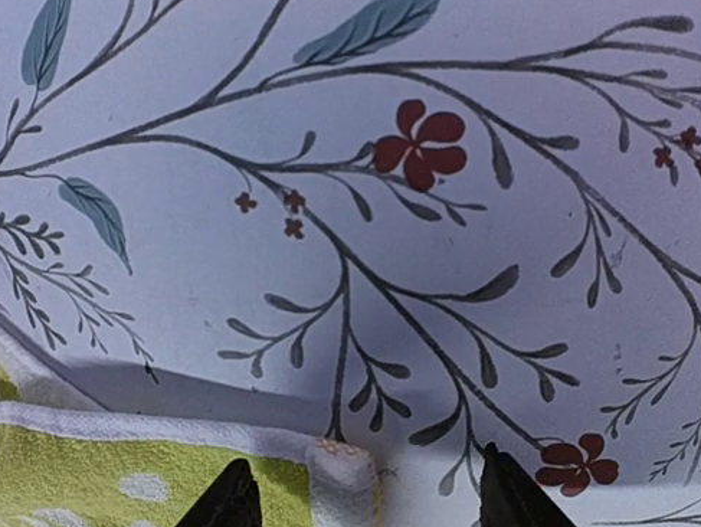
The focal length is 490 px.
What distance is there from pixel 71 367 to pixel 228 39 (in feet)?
0.316

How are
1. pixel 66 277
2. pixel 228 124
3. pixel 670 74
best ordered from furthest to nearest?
pixel 66 277
pixel 228 124
pixel 670 74

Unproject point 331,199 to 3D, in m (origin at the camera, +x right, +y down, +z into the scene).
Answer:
(-0.003, -0.011, 0.088)

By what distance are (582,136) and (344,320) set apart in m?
0.055

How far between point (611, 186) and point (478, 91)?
28 millimetres

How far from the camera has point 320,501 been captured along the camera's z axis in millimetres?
97

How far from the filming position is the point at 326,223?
8.9 cm

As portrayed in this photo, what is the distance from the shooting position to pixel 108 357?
114mm

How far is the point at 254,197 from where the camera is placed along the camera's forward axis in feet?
0.299

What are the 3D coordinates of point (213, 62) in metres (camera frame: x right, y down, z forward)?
(-0.026, -0.038, 0.085)

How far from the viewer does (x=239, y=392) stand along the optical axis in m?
0.106

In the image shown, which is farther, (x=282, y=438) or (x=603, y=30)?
(x=282, y=438)

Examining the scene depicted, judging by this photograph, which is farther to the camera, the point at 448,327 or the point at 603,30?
the point at 448,327

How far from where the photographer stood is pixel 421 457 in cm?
10.0

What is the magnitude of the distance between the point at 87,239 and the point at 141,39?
4.8cm

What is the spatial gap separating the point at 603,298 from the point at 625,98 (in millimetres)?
36

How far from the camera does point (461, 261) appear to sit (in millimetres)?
86

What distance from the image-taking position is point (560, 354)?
86 millimetres

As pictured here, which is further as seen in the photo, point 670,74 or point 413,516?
point 413,516

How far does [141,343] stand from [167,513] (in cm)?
4.9

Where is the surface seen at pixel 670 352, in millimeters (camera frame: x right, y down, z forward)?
(62, 18, 81)

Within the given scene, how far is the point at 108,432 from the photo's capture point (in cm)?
10.6

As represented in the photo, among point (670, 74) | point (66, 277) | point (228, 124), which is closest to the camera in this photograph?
point (670, 74)
